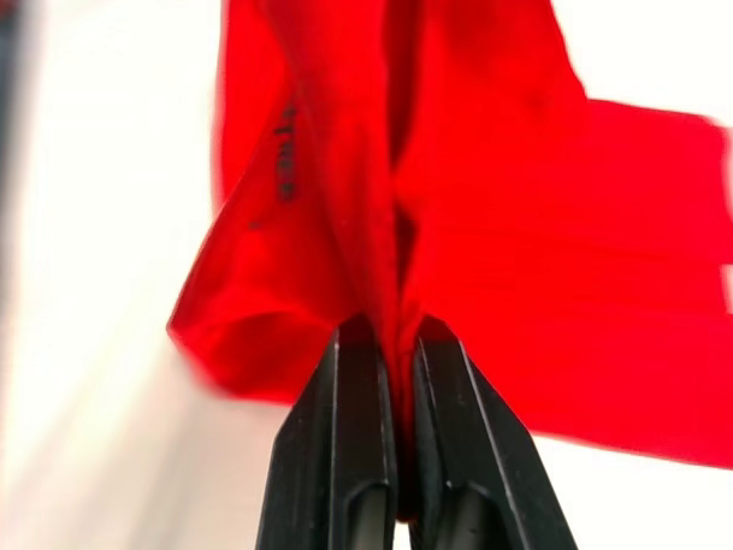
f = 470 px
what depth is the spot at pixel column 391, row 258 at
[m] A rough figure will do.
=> Around 0.08 m.
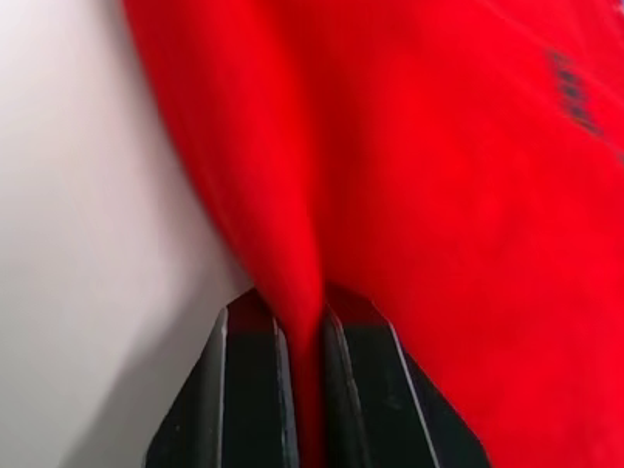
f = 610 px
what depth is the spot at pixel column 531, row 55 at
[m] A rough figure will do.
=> Around 0.15 m.
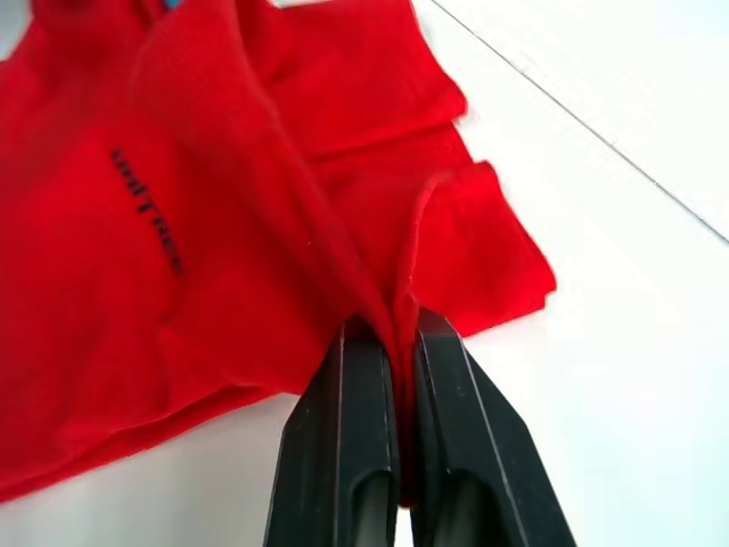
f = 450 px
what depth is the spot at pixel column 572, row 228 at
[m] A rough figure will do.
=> Around 0.19 m.
